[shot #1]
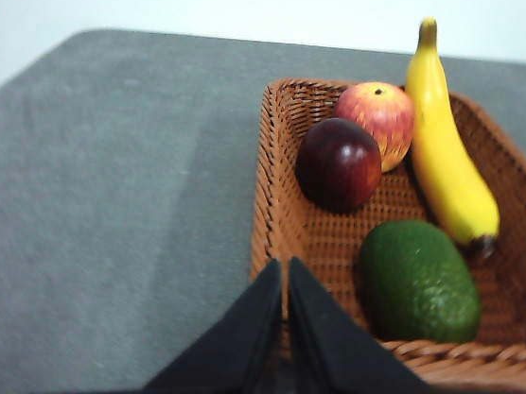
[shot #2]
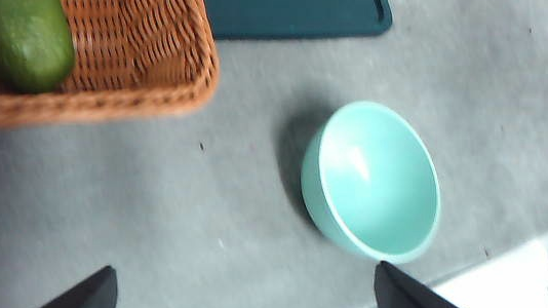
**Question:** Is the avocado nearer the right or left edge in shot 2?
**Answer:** left

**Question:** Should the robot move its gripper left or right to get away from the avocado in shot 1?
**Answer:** left

